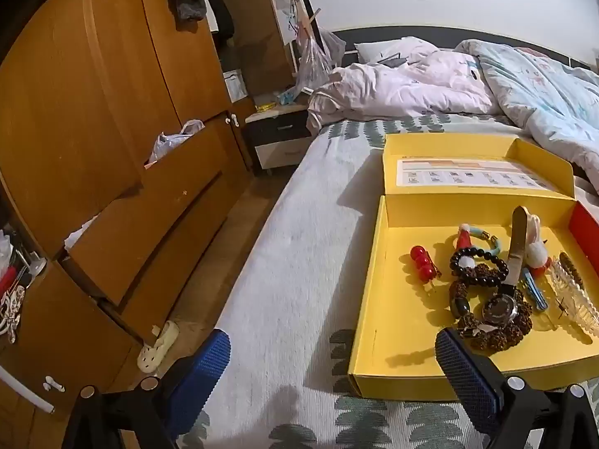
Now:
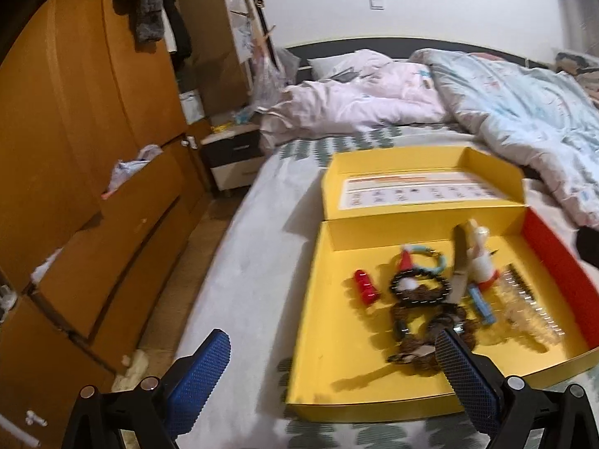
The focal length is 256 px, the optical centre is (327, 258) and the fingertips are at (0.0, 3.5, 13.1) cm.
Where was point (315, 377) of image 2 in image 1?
[371, 351]
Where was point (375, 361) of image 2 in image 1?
[432, 338]
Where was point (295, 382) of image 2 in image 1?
[356, 352]
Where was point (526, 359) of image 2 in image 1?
[571, 348]
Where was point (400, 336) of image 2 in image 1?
[459, 313]
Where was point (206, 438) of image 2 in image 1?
[244, 413]
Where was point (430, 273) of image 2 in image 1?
[487, 254]
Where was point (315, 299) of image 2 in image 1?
[375, 271]
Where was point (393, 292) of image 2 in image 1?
[453, 268]
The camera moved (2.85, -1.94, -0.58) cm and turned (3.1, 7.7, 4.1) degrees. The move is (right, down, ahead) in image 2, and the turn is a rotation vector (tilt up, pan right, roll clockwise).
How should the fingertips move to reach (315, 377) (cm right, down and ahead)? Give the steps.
Match in image 1: (371, 351)
Lens distortion: too large to triangulate
Depth by eye ≈ 22.2 cm
Right of the camera ≈ -1.1 cm
Down from the camera ≈ 11.2 cm
From the fingertips = (right, down, depth) - fingertips = (-1.1, 11.2, 22.2) - (0.0, 3.5, 13.1) = (-1.1, 7.7, 9.1) cm
If I closed now, would that point be between the fingertips? no
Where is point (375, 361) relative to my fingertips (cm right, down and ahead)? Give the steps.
Match in image 1: (432, 338)
Lens distortion: too large to triangulate
Depth by eye ≈ 23.4 cm
Right of the camera ≈ 4.7 cm
Down from the camera ≈ 10.1 cm
From the fingertips = (right, down, depth) - fingertips = (4.7, 10.1, 23.4) - (0.0, 3.5, 13.1) = (4.7, 6.6, 10.3) cm
If I closed now, would that point be between the fingertips? no
